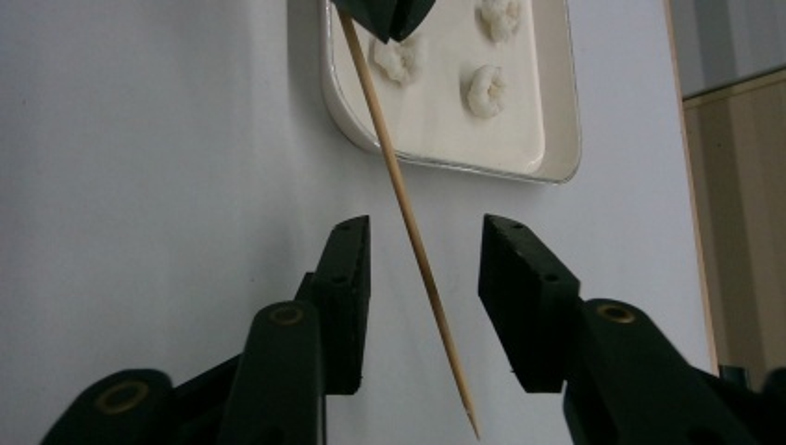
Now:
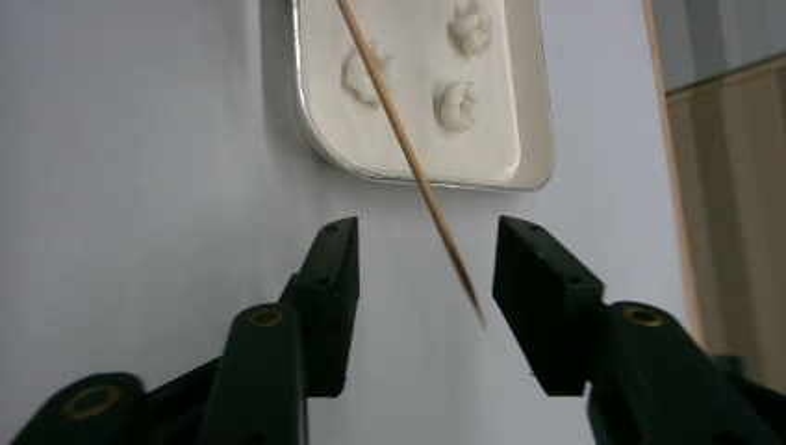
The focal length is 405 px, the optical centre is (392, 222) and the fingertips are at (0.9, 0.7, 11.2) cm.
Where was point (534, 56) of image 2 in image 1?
[562, 45]
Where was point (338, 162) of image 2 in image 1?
[367, 139]
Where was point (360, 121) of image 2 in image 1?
[387, 100]
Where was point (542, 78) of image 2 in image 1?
[569, 68]
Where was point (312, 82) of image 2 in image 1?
[340, 54]
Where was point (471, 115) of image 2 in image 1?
[499, 101]
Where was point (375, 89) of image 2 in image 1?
[404, 67]
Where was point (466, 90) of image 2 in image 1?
[494, 75]
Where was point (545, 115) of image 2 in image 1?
[573, 106]
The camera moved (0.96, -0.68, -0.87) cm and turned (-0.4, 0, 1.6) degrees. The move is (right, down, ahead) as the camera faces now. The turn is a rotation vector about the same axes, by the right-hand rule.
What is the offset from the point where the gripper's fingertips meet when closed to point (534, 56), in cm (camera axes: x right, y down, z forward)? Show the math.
Match in image 1: (562, 45)
Lens distortion: small
Without the rotation = (562, 45) rotated by (0.4, 0, -1.6) degrees = (557, 37)
Disparity in x = 557 − 534 = 23 px
Pixels from centre = 557 − 392 = 165 px
Depth = (focal length × move right − pixels from centre × move ahead) ÷ disparity = (405 × 0.96 − 165 × (-0.87)) ÷ 23 = (388.8 − (-143.55)) ÷ 23 = 532.35 ÷ 23 = 23.1 cm
Right of the camera = (x − centre x) × depth ÷ focal length = (534 − 392) × 23.1 ÷ 405 = 8.1 cm
Down from the camera = (y − centre y) × depth ÷ focal length = (56 − 222) × 23.1 ÷ 405 = -9.5 cm
From the fingertips = (right, down, depth) − fingertips = (8.1, -9.5, 23.1) − (0.9, 0.7, 11.2) = (7.2, -10.2, 11.9) cm
Between the fingers? no
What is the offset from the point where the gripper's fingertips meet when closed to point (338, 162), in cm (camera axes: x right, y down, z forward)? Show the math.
Match in image 1: (367, 139)
Lens distortion: small
Without the rotation = (367, 139) rotated by (0.4, 0, -1.6) degrees = (365, 137)
Disparity in x = 365 − 338 = 27 px
Pixels from centre = 365 − 392 = -27 px
Depth = (focal length × move right − pixels from centre × move ahead) ÷ disparity = (405 × 0.96 − (-27) × (-0.87)) ÷ 27 = (388.8 − 23.49) ÷ 27 = 365.31 ÷ 27 = 13.5 cm
Right of the camera = (x − centre x) × depth ÷ focal length = (338 − 392) × 13.5 ÷ 405 = -1.8 cm
Down from the camera = (y − centre y) × depth ÷ focal length = (162 − 222) × 13.5 ÷ 405 = -2.0 cm
From the fingertips = (right, down, depth) − fingertips = (-1.8, -2.0, 13.5) − (0.9, 0.7, 11.2) = (-2.7, -2.7, 2.3) cm
Between the fingers? no
